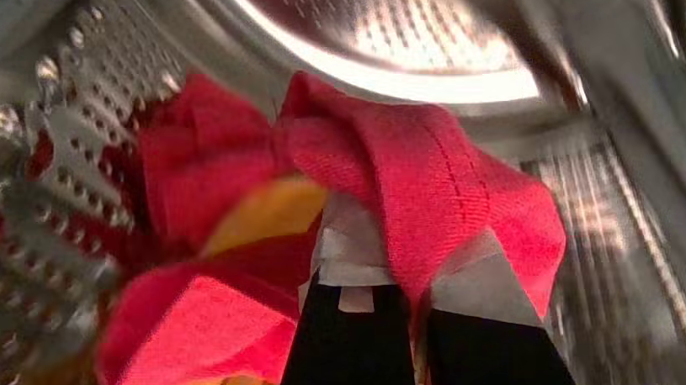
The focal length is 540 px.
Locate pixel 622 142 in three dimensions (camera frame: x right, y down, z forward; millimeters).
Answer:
(236, -42, 451)

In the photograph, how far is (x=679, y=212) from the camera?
0.400 m

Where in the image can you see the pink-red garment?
(414, 170)

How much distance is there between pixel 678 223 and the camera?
398 millimetres

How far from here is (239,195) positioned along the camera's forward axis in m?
0.337

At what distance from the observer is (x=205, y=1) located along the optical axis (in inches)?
17.48

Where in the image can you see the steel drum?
(365,19)

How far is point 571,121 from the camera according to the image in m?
0.498

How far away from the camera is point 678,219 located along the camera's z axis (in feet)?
1.311

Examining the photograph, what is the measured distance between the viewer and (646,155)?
16.89 inches

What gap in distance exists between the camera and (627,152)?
0.445 meters
